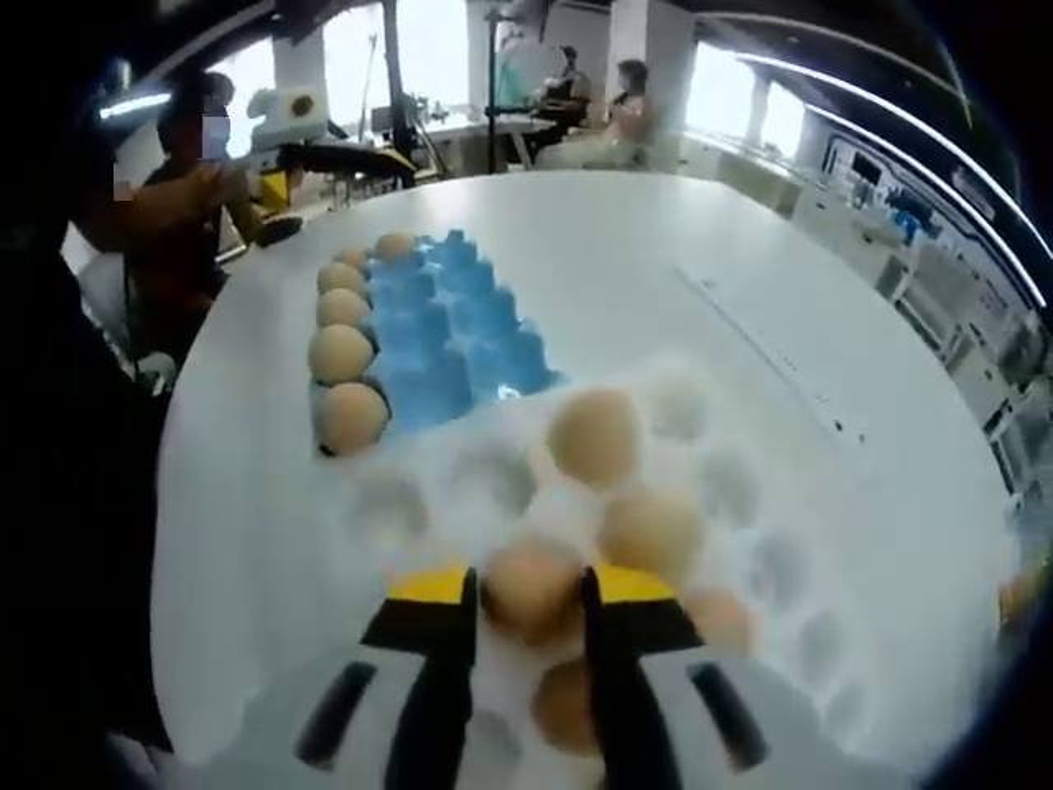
Set the gripper width for the tan egg seen at (594, 435): how wide is it? (in m)

0.042 metres

When you look at this photo, can you tell me which of the two, the blue egg tray or the pale brown egg seen at (652, 527), is positioned farther away from the camera that took it?

the blue egg tray

